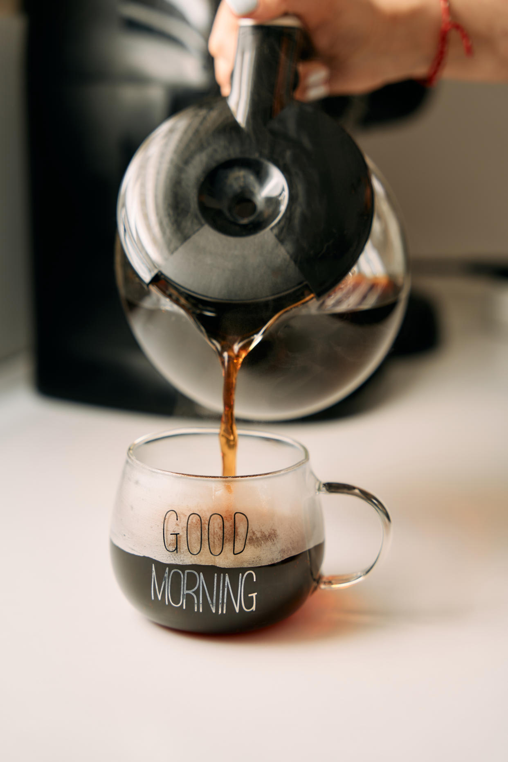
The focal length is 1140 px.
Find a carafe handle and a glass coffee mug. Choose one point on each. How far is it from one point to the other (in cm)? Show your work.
Carafe handle: at (264, 69), depth ≈ 52.1 cm
Glass coffee mug: at (222, 530), depth ≈ 49.4 cm
Gap in the image plane ≈ 20.7 cm
Depth gap = 52.1 − 49.4 = 2.7 cm
Total distance = √(gap in the image plane² + depth gap²) = √(20.7² + 2.7²) = 20.9 cm
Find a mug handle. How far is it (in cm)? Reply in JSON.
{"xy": [384, 525], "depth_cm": 52.8}
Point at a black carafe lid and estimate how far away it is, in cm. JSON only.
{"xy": [249, 186], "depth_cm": 49.7}
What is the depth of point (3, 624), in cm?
52.3
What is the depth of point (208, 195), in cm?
49.8
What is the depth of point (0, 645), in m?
0.506
